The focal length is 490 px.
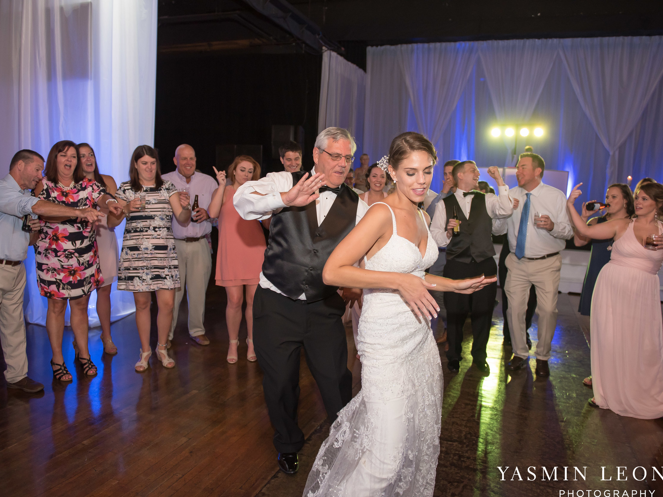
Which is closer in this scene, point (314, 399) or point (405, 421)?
point (405, 421)

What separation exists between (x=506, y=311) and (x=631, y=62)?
7.38 meters

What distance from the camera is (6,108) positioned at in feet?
14.2

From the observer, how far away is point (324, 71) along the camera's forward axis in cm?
857

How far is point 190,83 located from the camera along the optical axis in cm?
894

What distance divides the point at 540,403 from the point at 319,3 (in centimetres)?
857

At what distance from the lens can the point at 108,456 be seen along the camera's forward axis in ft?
8.07

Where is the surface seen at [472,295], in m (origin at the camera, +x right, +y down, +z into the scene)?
(1.10, 0.37, 3.81)

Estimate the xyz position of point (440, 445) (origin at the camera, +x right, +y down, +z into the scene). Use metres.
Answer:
(0.59, 1.07, 2.65)

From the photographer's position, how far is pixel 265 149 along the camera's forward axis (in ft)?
30.6

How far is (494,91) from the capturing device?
990 centimetres

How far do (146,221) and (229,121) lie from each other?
6199 mm

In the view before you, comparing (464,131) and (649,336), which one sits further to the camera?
(464,131)

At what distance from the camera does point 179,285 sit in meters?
3.61

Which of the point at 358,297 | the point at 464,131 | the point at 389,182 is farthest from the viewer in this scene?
the point at 464,131

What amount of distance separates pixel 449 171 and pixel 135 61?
327cm

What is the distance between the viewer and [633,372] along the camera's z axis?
3049 mm

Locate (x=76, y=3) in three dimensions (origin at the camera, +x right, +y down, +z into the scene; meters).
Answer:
(-2.29, -2.20, 4.49)

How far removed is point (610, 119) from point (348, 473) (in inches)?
384

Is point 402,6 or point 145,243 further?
point 402,6

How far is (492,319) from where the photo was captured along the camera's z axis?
4842 millimetres

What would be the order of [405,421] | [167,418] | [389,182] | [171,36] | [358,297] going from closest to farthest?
[405,421] < [358,297] < [167,418] < [389,182] < [171,36]

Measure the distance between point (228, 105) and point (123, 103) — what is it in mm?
4703
